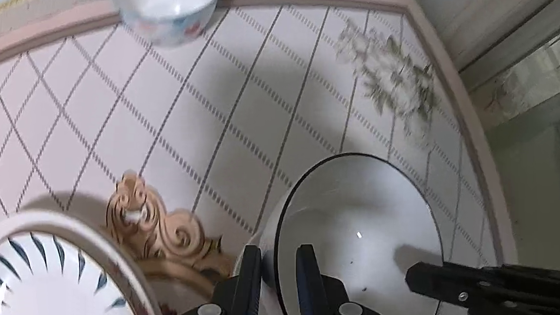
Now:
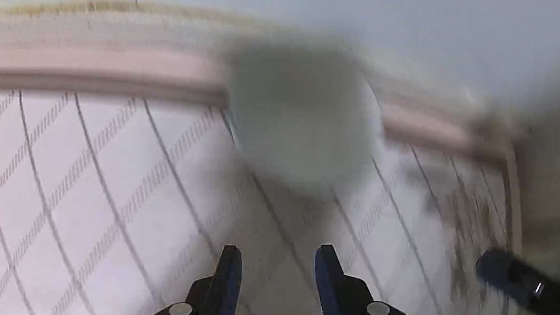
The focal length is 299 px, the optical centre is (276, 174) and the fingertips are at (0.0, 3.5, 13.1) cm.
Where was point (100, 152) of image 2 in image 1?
[46, 75]
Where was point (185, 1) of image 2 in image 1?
out of view
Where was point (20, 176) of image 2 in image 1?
out of view
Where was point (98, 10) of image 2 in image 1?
out of view
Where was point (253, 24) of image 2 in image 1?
out of view
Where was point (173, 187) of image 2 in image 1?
[95, 74]
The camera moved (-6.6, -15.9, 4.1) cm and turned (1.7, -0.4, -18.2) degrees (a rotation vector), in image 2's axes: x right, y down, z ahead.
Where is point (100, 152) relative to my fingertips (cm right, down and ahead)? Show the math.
Match in image 1: (46, 75)
Lens distortion: too large to triangulate
Estimated depth ≈ 20.9 cm
Right of the camera ≈ -14.0 cm
Down from the camera ≈ -1.8 cm
From the fingertips = (right, down, depth) - fingertips = (-14.0, -1.8, 20.9) - (0.0, 3.5, 13.1) = (-14.0, -5.3, 7.8) cm
Is that point where the fingertips would close? no
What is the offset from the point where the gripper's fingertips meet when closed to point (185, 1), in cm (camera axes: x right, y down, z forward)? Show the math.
Match in image 1: out of view, so can't triangulate
Estimated depth ≈ 19.4 cm
Right of the camera ≈ -7.0 cm
Down from the camera ≈ -13.4 cm
From the fingertips = (right, down, depth) - fingertips = (-7.0, -13.4, 19.4) - (0.0, 3.5, 13.1) = (-7.0, -16.9, 6.3) cm
Is that point where the fingertips would close? no
